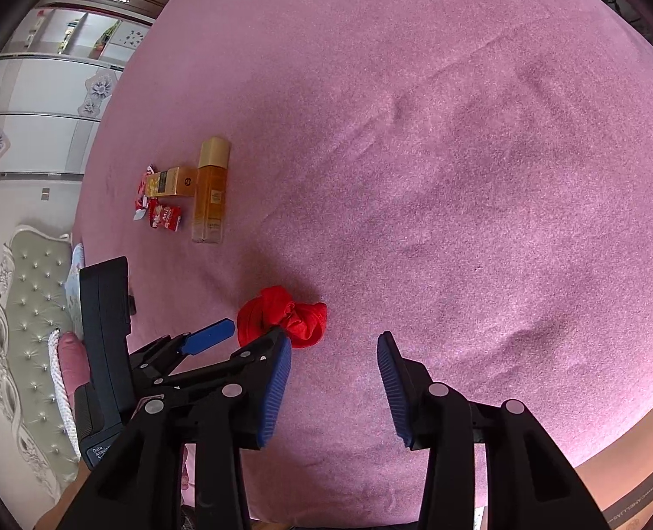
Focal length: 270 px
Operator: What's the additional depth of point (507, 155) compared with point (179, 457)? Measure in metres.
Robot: 0.074 metres
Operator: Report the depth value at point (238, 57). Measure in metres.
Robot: 0.262 metres
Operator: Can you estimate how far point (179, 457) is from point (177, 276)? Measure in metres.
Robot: 0.337 metres
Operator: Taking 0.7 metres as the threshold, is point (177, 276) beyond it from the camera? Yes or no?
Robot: no
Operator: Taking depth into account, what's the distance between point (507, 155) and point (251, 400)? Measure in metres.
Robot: 0.186 metres
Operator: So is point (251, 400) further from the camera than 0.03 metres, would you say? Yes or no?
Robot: yes
